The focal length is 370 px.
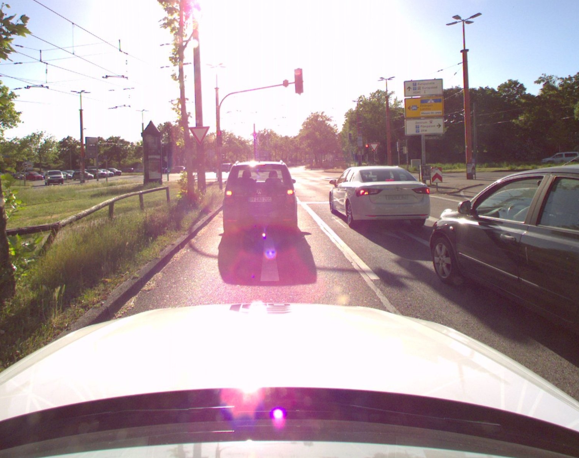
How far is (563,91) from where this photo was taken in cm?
6277

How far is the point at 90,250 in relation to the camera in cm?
523

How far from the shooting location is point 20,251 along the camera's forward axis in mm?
3735

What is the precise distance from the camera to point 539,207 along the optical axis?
3552 mm

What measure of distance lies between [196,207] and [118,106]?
13.0 m

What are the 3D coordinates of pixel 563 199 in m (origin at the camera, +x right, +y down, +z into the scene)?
(2.36, -0.27, 3.48)

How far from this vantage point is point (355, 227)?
30.0 feet

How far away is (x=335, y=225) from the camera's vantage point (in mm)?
9267

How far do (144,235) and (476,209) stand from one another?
565 centimetres

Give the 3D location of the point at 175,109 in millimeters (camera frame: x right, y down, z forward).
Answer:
(-3837, -3899, 11623)

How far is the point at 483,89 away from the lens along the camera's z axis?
209ft

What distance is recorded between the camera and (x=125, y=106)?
20.3 metres

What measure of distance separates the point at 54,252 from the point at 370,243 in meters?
5.34

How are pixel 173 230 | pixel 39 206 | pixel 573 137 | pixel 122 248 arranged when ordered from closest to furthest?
pixel 122 248 < pixel 173 230 < pixel 39 206 < pixel 573 137

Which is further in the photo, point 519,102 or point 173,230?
point 519,102

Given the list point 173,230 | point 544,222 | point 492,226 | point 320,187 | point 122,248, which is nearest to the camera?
point 544,222

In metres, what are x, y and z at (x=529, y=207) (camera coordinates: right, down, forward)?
(2.17, -0.22, 3.63)

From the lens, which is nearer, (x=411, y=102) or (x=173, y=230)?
(x=173, y=230)

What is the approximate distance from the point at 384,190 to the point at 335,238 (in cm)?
161

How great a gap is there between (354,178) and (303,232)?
1900mm

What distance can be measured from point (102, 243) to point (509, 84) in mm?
78798

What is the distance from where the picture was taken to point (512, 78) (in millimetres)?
68075

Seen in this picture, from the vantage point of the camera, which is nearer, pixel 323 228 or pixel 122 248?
pixel 122 248
